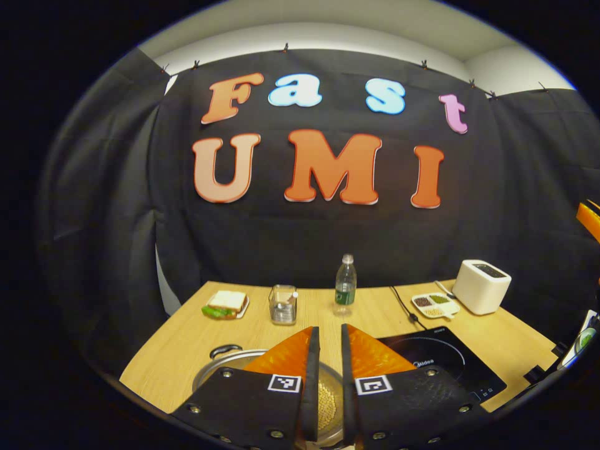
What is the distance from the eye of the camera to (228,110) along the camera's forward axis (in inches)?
28.46

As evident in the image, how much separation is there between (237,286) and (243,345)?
348 mm

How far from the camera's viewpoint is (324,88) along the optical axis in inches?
26.18

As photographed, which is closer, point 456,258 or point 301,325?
point 301,325

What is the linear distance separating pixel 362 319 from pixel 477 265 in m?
0.453

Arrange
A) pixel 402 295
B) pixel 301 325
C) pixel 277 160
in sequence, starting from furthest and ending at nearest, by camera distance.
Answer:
pixel 277 160 > pixel 402 295 > pixel 301 325

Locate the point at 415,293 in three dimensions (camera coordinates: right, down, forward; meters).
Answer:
(0.426, 0.294, 0.615)

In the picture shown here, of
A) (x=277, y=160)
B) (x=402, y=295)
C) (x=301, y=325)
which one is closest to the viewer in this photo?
(x=301, y=325)

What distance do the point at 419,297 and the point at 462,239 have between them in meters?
0.378

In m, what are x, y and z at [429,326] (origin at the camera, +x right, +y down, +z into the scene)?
(0.355, 0.330, 0.407)

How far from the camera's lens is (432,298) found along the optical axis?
1.738 ft

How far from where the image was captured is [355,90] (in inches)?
25.45

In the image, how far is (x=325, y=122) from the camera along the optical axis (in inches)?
27.34

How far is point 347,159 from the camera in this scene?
0.706 m

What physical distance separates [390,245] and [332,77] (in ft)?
2.882

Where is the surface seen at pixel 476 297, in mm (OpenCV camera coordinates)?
(539, 259, 399)

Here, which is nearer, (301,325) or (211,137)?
(301,325)

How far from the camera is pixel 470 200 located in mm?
615

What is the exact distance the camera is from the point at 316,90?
0.677 metres

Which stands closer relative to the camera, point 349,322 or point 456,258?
point 349,322

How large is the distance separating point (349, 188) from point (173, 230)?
82.5 centimetres

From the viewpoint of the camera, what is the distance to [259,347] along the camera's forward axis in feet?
1.306

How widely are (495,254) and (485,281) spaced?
1.493 ft
